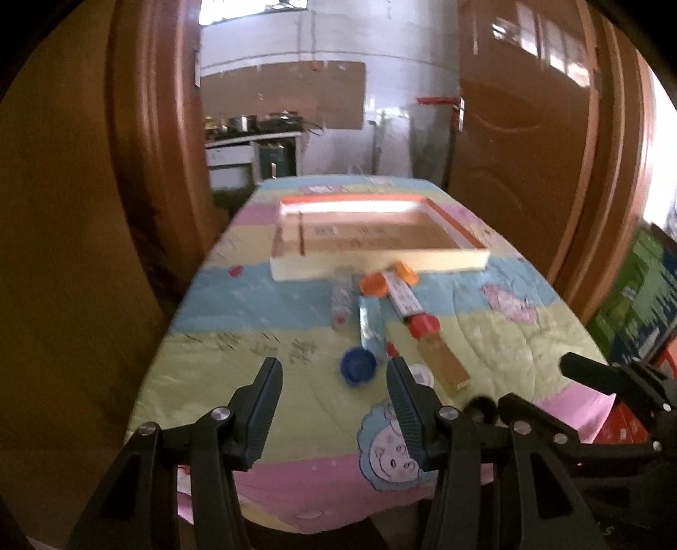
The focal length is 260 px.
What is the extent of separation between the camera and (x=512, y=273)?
338 mm

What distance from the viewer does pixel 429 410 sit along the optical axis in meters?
0.078

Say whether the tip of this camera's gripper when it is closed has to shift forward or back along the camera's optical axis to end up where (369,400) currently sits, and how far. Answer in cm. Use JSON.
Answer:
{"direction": "forward", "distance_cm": 6.1}

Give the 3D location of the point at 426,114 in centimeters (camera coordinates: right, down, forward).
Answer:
(68.9, -137.0, 153.0)

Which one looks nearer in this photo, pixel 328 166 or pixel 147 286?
pixel 147 286

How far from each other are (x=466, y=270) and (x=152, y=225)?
418 millimetres

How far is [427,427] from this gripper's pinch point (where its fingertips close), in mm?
67

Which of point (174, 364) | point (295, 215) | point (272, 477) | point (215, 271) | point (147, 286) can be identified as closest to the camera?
point (272, 477)

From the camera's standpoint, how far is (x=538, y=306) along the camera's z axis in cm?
27.8

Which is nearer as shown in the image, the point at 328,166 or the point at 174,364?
the point at 174,364

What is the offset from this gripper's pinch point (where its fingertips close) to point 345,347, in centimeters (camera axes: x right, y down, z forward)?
(0.9, 1.3, 10.2)

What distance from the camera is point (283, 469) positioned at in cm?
14.5

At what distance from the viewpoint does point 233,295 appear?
28.4 centimetres

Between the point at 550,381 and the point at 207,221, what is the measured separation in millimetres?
499

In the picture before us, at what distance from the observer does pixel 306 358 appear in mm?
221

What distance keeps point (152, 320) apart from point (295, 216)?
1.034 ft

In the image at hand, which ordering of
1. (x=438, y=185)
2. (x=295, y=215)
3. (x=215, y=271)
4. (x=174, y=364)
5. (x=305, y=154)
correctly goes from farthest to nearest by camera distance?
(x=305, y=154) → (x=438, y=185) → (x=295, y=215) → (x=215, y=271) → (x=174, y=364)

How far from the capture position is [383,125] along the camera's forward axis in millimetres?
1390

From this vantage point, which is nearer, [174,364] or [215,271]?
[174,364]

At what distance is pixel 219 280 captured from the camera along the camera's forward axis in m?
0.308

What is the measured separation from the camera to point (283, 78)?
1574mm

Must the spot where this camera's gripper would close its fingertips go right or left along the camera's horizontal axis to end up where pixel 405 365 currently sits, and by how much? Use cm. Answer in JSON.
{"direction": "right", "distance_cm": 3.0}

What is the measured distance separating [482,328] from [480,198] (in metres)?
0.905

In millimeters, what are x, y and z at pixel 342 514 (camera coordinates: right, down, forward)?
(4, 139, 122)

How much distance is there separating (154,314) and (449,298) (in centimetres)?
34.1

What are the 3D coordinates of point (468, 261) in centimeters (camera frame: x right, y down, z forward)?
(18.4, -4.7, 32.5)

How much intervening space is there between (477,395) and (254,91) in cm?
244.2
